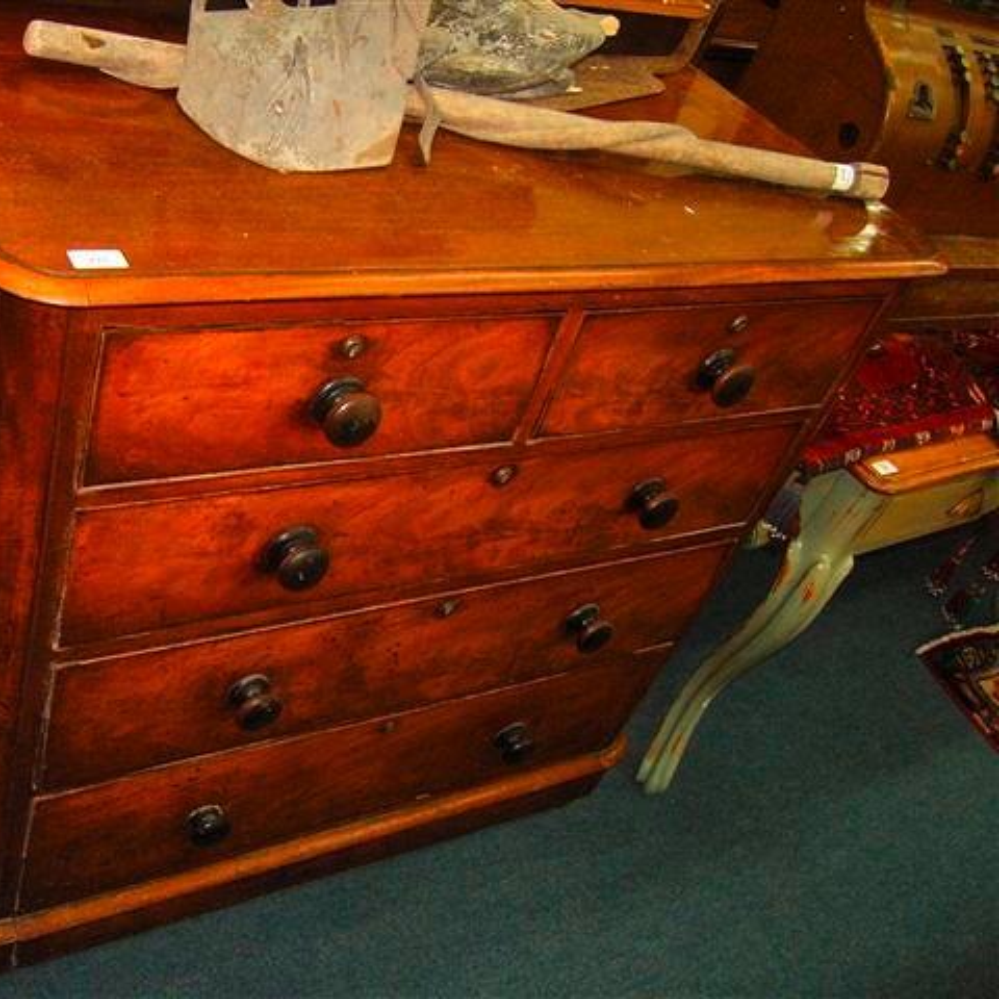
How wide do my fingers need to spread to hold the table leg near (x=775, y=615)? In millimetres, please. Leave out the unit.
68
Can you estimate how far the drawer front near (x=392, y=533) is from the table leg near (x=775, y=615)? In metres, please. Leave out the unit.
0.775
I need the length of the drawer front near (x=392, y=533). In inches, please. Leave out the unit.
32.2
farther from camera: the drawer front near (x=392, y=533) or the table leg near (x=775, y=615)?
table leg
